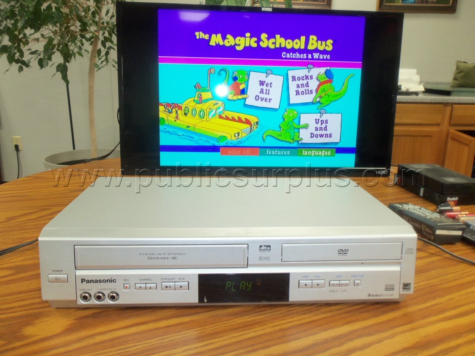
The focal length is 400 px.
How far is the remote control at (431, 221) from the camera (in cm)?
74.3
